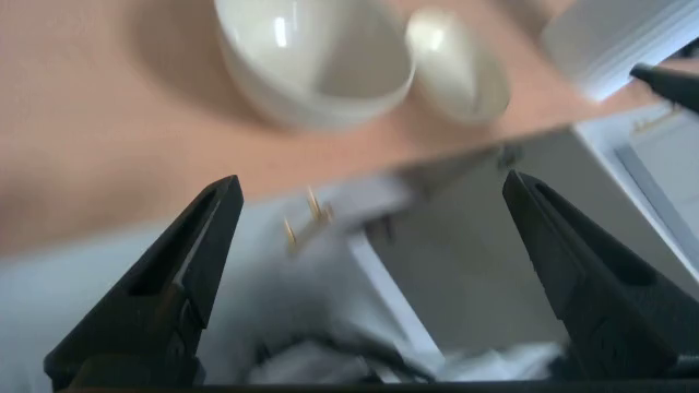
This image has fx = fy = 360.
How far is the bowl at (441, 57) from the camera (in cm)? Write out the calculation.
Actual size ~ 13.6 cm
Edge pixels: (410, 22), (495, 117)
Size in the image = sqrt((495 - 410)**2 + (117 - 22)**2) = 127 px
Distance from the camera = focal length * actual size / size in the image = 360 * 13.6 / 127 = 38.6 cm
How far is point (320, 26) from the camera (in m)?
0.310
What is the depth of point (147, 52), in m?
0.258
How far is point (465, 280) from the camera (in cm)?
67.0
